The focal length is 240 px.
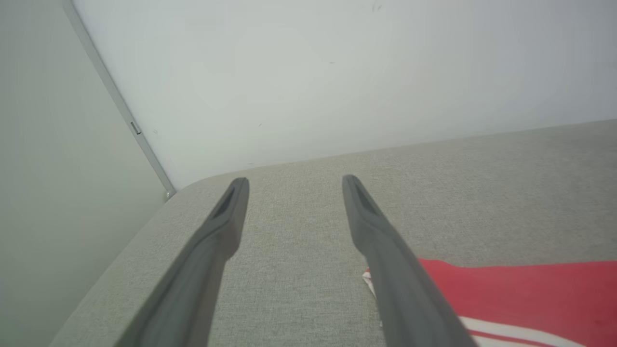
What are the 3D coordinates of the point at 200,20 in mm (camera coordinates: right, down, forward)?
(-241, -329, 520)

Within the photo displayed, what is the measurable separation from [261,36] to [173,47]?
0.715 feet

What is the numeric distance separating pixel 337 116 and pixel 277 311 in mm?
483

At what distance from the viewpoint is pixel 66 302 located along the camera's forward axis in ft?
1.433

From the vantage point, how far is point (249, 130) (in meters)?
0.651

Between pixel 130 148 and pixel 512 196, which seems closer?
pixel 512 196

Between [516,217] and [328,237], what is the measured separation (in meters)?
0.208

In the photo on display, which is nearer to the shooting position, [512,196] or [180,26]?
[512,196]

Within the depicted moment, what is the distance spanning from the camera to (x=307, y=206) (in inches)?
13.48

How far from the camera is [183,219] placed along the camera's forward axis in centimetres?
39.4

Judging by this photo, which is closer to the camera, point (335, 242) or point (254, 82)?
point (335, 242)

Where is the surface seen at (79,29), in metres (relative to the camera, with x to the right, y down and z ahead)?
(-0.531, -0.318, 0.513)

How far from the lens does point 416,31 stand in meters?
0.498

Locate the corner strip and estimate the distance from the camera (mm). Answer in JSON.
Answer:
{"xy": [120, 106], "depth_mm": 614}

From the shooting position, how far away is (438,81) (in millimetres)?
545

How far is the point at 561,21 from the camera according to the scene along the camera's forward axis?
46.2cm

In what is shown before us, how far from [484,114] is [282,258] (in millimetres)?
605

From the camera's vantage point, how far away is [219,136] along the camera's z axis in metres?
0.666
